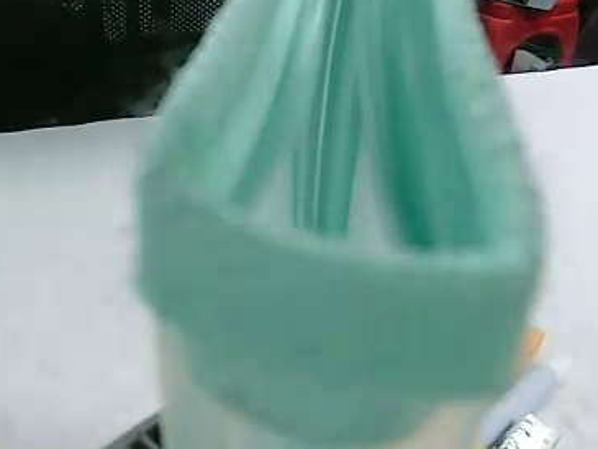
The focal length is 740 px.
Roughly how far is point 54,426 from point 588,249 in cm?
29.1

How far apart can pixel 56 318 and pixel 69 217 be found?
0.257ft

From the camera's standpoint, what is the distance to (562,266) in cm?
39.6

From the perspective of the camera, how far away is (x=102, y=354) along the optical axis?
32.0 cm

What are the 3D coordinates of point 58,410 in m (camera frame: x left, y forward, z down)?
(0.098, 0.294, 0.075)

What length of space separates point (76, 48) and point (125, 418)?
1.254 feet

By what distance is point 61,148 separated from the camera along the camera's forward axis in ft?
1.475

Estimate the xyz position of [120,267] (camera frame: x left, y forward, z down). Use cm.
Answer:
(9.0, 36.7, 2.2)

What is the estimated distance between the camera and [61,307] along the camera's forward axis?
34.1cm

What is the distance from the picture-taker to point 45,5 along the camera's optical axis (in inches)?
21.94

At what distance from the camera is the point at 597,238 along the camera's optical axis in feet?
1.378

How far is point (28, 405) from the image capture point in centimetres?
29.5

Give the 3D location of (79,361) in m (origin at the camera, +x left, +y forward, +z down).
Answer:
(0.095, 0.316, 0.059)

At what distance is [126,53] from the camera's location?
0.598 m

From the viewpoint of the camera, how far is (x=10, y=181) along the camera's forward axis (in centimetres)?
42.0

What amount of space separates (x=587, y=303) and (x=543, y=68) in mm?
1592
